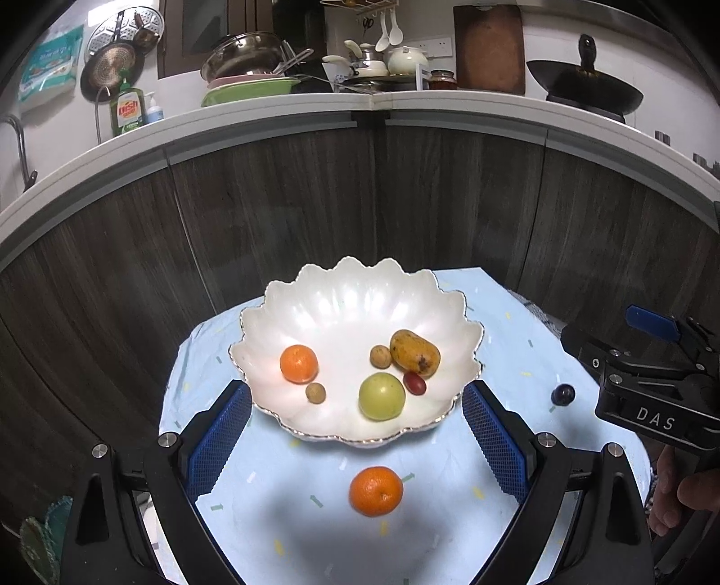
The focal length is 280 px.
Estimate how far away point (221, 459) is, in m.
0.078
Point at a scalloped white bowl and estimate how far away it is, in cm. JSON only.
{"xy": [346, 309], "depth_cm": 40.7}
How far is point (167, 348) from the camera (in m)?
0.424
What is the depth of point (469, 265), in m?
0.548
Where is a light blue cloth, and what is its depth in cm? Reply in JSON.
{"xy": [278, 512], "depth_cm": 19.8}
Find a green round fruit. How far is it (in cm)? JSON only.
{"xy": [381, 398], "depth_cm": 25.4}
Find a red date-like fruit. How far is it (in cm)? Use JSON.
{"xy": [413, 382], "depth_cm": 29.3}
